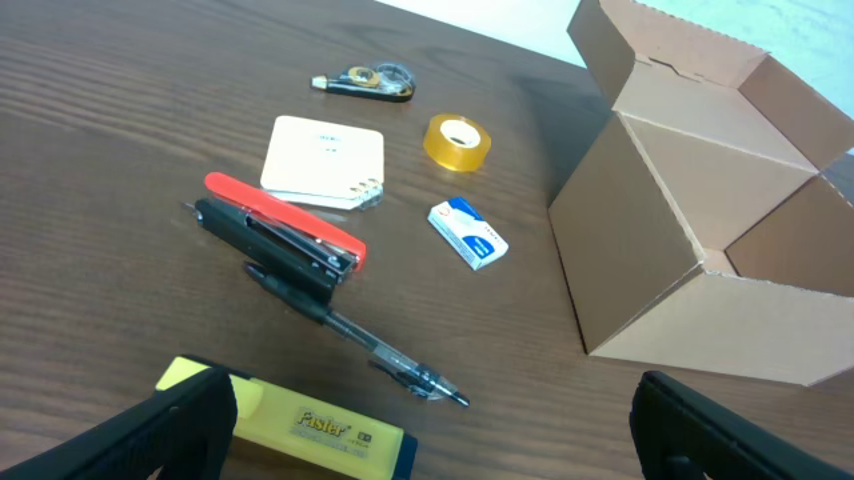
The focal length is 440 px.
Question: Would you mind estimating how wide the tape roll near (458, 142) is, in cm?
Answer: I'd say 5.2 cm.

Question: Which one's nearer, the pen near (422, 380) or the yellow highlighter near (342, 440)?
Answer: The yellow highlighter sits closer.

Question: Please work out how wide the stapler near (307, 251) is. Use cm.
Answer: Roughly 3.9 cm.

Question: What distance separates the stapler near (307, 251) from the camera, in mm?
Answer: I'd estimate 243 mm.

